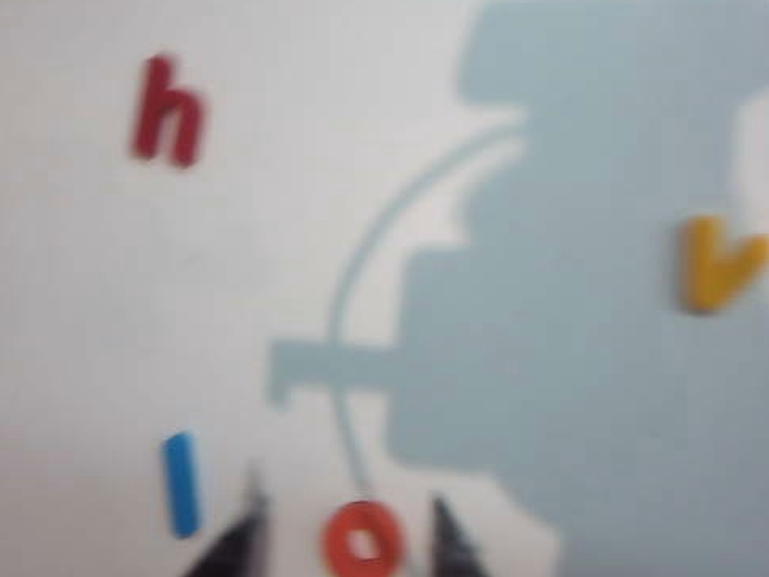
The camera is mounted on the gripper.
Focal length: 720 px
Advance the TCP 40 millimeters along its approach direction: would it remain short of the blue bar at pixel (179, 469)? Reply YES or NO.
YES

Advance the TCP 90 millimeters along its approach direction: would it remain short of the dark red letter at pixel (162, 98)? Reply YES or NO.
YES

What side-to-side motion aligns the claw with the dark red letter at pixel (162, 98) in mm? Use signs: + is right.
-70

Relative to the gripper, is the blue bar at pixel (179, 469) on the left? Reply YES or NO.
YES

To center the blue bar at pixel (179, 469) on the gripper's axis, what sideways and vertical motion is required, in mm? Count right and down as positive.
(-65, 97)

